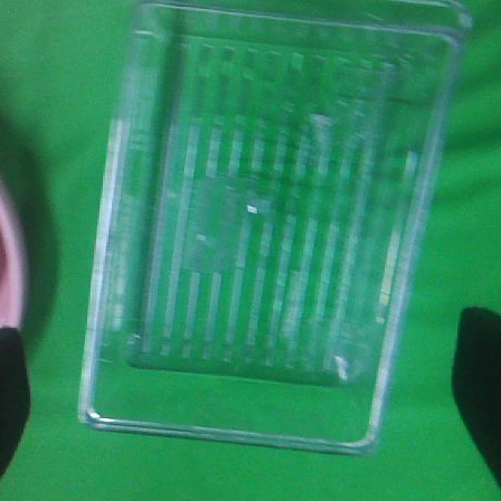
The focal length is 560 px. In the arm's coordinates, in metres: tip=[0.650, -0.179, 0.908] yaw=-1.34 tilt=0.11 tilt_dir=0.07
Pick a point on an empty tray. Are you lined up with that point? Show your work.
Empty tray: pixel (109, 245)
Where the gripper would land: (217, 191)
Offset right in the picture ≈ -0.055 m
Offset up in the picture ≈ -0.028 m
Picture right, in the arm's axes = (cos(yaw), sin(yaw)) = (cos(-1.34), sin(-1.34)) = (0.229, -0.973)
Picture up, in the arm's axes = (-sin(yaw), cos(yaw)) = (0.973, 0.229)
Move = offset right · picture right + offset up · picture up = -0.055 · (0.229, -0.973) + (-0.028) · (0.973, 0.229) = (-0.040, 0.047) m
Goal = tip + move = (0.650, -0.179) + (-0.040, 0.047) = (0.610, -0.132) m
Distance to move = √((-0.040)² + 0.047²) = 0.062 m
Lined up (within 0.02 m)? 0.062 ≥ 0.02, so no
